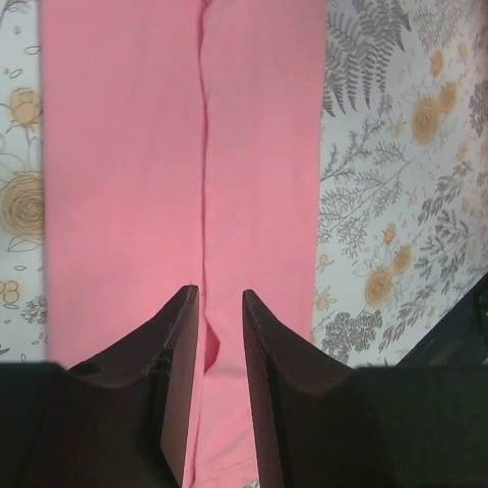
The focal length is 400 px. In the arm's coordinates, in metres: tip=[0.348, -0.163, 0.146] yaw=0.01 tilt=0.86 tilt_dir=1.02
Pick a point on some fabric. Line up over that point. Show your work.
Fabric: pixel (184, 180)
Where the gripper would land: (114, 244)
Gap right in the image ≈ 0.049 m
Gap up in the image ≈ 0.041 m
Image right, in the arm's axes = (cos(yaw), sin(yaw)) = (cos(0.01), sin(0.01)) = (1.000, 0.010)
Image up, in the arm's axes = (-sin(yaw), cos(yaw)) = (-0.010, 1.000)
Move = gap right * image right + gap up * image up = 0.049 * (1.000, 0.010) + 0.041 * (-0.010, 1.000) = (0.049, 0.041) m
Target = tip + move = (0.348, -0.163) + (0.049, 0.041) = (0.397, -0.122) m
Length of the move = sqrt(0.049^2 + 0.041^2) = 0.064 m
Lined up before moving (within 0.02 m)? 0.064 >= 0.02, so no
